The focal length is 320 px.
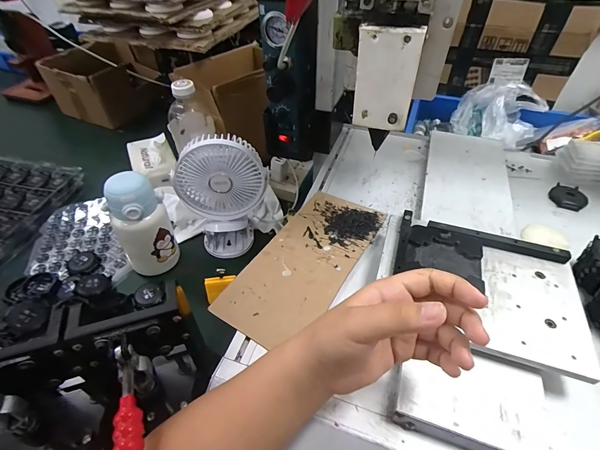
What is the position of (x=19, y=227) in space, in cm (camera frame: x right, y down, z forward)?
(-54.9, 0.5, 63.6)

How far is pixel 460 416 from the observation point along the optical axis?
27.2 cm

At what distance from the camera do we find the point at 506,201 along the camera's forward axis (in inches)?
18.01

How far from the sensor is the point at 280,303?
36.8 centimetres

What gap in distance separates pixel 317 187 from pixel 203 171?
0.642 ft

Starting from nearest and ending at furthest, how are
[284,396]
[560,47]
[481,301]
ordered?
[481,301] < [284,396] < [560,47]

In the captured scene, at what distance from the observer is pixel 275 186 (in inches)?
28.38

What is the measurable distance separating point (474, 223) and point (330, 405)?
29.4 centimetres

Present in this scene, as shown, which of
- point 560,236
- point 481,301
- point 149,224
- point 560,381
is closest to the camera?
point 481,301

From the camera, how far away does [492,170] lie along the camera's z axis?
1.678ft

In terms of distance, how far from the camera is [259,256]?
1.357ft

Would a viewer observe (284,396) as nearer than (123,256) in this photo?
Yes

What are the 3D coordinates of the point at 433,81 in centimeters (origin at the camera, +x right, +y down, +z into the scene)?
(15.3, -16.4, 37.0)

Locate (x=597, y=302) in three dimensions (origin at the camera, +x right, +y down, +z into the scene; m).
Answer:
(0.319, 0.083, 0.347)

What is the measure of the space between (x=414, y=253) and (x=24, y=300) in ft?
1.99

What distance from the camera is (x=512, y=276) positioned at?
349mm

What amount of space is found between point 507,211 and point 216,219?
475mm

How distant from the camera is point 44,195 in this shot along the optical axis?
2.287ft

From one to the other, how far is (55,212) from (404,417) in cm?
73.2

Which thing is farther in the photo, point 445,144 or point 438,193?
point 445,144

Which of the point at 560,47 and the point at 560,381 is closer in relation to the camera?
the point at 560,381

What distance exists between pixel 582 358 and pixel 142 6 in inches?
35.26

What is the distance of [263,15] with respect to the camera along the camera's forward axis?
45.2 centimetres
